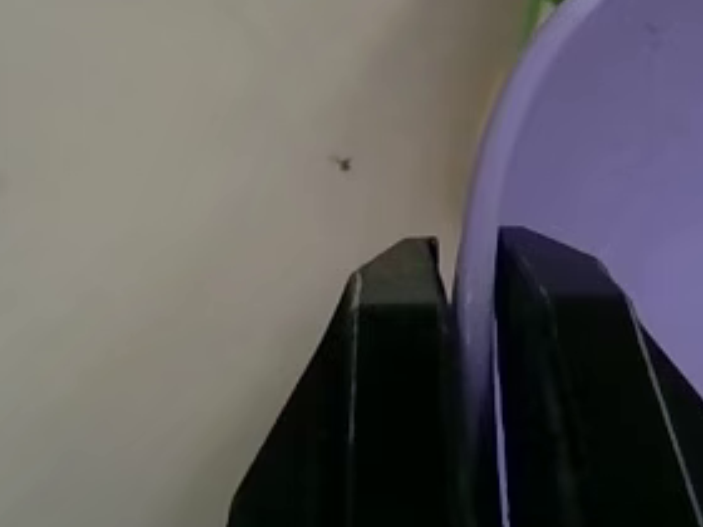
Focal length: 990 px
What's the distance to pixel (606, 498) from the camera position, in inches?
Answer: 2.5 inches
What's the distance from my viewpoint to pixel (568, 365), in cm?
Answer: 7.1 centimeters
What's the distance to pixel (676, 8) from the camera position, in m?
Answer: 0.107 meters
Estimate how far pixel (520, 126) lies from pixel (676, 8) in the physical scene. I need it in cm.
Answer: 3.1 centimeters
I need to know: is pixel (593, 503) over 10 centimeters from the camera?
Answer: no
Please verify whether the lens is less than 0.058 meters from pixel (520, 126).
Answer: no
